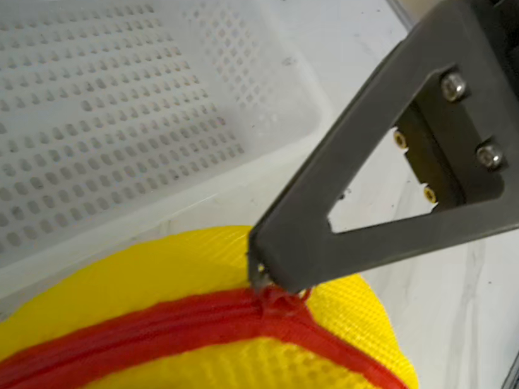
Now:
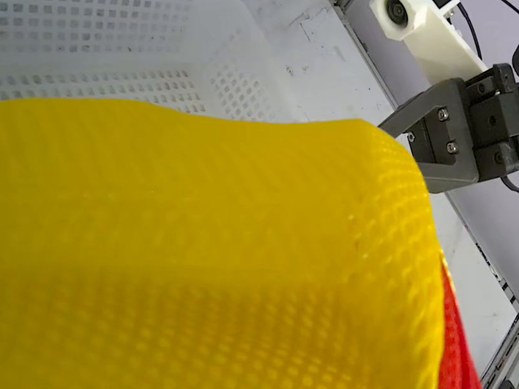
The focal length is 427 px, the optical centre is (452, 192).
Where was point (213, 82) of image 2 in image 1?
[186, 16]
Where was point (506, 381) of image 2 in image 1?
out of view
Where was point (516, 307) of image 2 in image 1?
out of view
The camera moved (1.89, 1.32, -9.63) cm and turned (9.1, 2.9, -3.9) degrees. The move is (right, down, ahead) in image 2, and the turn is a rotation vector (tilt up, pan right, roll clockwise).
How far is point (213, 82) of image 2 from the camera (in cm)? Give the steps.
In image 1: (186, 16)
Lens distortion: small, but non-square pixels can throw off triangulation
Estimated depth ≈ 54.4 cm
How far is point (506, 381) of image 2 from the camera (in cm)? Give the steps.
In image 1: out of view, so can't triangulate
Estimated depth ≈ 72.1 cm
